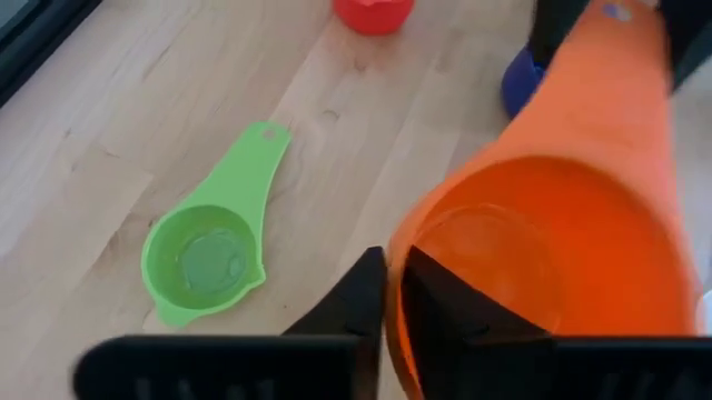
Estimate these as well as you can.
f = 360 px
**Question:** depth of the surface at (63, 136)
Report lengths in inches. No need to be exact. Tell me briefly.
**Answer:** The camera is 10 inches from the surface at (63, 136).

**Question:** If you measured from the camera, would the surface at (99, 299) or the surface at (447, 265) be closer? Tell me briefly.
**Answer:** Going with the surface at (447, 265).

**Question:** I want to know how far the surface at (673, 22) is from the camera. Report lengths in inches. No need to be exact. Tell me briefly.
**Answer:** It's 4 inches away.

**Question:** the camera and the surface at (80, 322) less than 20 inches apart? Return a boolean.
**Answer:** True

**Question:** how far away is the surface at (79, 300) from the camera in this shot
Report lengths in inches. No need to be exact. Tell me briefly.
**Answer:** Depth: 9 inches.

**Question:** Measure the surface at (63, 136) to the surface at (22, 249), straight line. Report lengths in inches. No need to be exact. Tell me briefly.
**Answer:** It comes to 3 inches.

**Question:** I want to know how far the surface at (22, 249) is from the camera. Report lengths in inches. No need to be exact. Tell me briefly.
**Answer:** About 9 inches from the camera.

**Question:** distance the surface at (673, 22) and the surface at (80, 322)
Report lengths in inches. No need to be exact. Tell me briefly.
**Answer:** About 12 inches apart.

